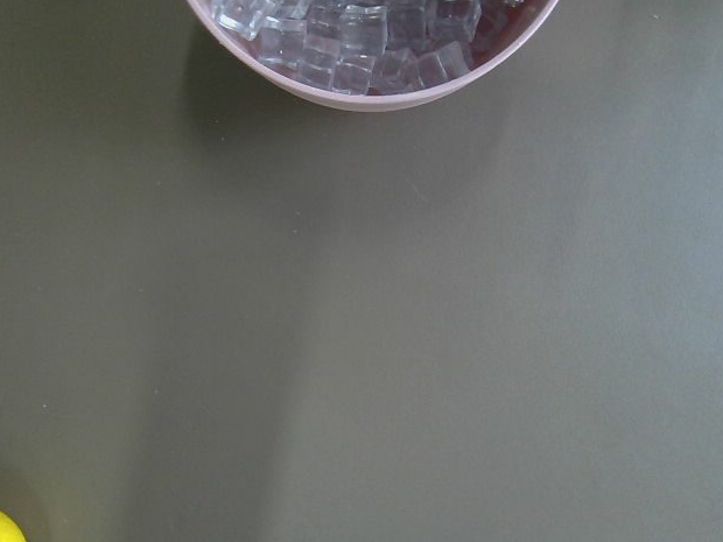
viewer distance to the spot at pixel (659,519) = 33.8 cm.
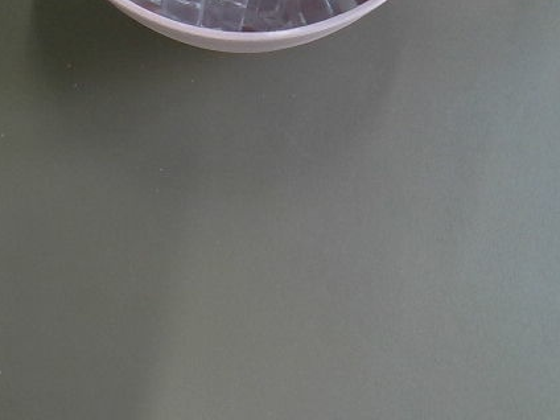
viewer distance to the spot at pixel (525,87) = 35.7 cm.
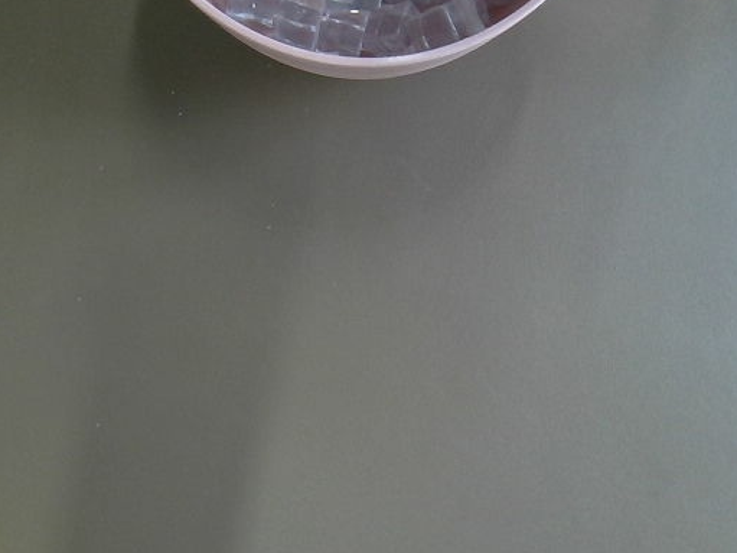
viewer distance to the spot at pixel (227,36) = 34.3 cm.
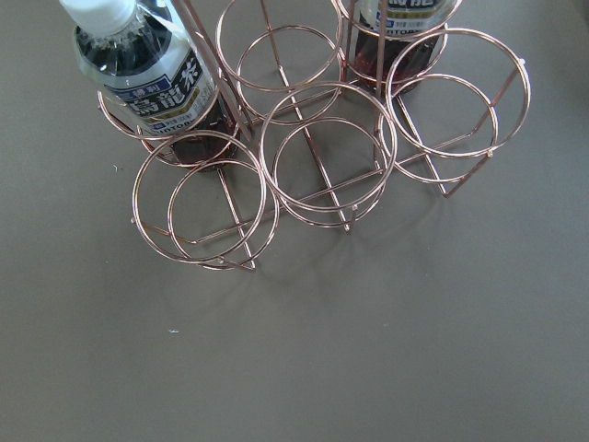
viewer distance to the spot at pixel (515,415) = 33.6 cm.
